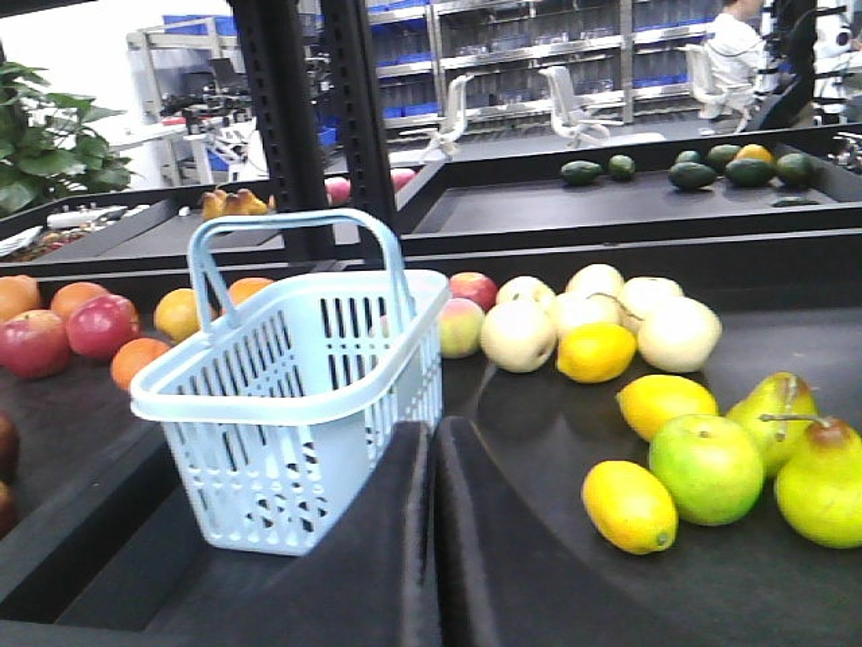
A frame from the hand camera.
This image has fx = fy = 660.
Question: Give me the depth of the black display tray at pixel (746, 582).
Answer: approximately 45.1 centimeters

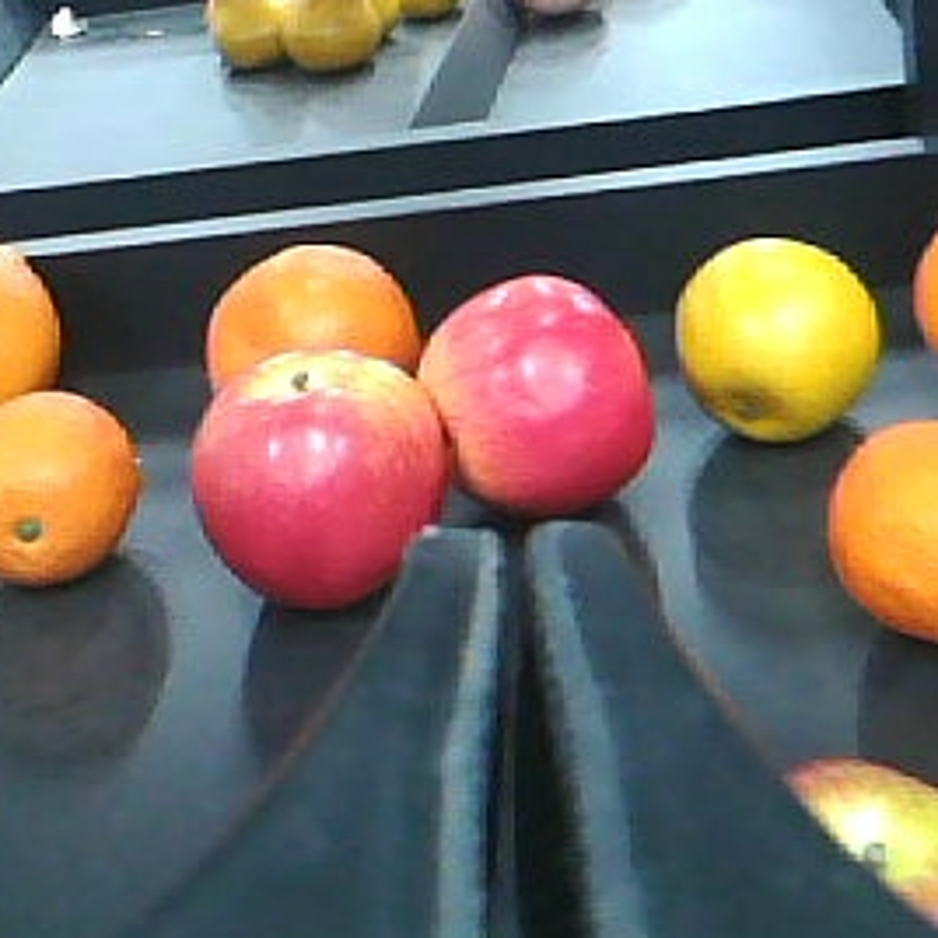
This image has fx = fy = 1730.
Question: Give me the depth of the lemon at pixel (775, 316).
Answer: approximately 69.4 centimeters

